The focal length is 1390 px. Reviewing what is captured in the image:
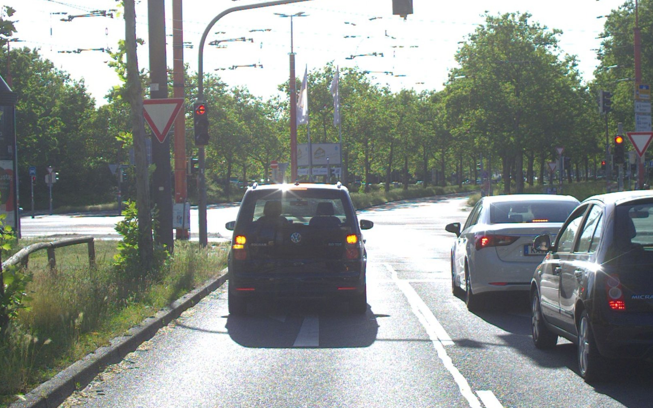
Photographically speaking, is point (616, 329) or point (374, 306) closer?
point (616, 329)

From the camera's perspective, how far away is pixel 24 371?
1029 centimetres

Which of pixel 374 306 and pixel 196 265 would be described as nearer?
pixel 374 306

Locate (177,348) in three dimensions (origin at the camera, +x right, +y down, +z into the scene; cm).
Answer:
(-145, 140, 1353)

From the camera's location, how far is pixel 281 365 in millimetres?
12133

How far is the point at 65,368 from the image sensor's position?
10926mm

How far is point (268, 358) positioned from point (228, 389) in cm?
199

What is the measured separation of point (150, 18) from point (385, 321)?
7.42 metres

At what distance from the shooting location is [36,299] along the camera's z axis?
1240 cm

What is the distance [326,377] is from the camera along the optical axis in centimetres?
1150

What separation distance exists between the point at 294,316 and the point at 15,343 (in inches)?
237

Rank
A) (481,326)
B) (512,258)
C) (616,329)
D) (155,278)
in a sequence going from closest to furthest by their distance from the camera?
(616,329) → (481,326) → (512,258) → (155,278)

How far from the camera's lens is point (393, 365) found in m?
12.2

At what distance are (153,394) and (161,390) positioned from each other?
0.91 feet

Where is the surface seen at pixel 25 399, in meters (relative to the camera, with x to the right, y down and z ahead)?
(-2.02, 1.30, 9.27)

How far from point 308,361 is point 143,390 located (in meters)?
2.23

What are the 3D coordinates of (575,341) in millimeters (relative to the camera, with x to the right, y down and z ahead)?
(2230, 1220, 12389)

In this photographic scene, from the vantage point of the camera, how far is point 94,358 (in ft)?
37.6

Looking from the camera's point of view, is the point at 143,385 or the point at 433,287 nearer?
the point at 143,385

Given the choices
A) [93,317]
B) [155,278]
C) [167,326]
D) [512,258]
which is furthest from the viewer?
[155,278]

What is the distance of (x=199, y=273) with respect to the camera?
21809 mm

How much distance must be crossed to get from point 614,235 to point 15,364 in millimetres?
4733

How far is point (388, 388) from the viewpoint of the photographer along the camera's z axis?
10.8 metres
